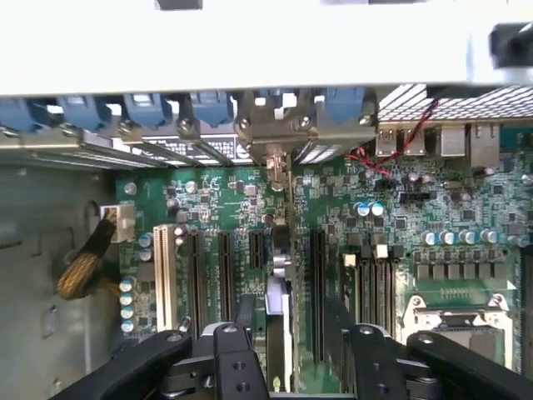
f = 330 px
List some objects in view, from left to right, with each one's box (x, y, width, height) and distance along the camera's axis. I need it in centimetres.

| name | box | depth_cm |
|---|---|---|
| blue plastic clip | [0, 99, 51, 34] | 10.1 |
| blue plastic clip | [57, 95, 55, 37] | 10.0 |
| black cable bundle | [57, 210, 63, 90] | 15.8 |
| green motherboard | [117, 130, 416, 263] | 21.4 |
| blue plastic clip | [124, 93, 48, 37] | 10.1 |
| blue plastic clip | [191, 91, 43, 37] | 10.0 |
| blue plastic clip | [256, 88, 38, 20] | 10.9 |
| blue plastic clip | [324, 88, 41, 36] | 10.0 |

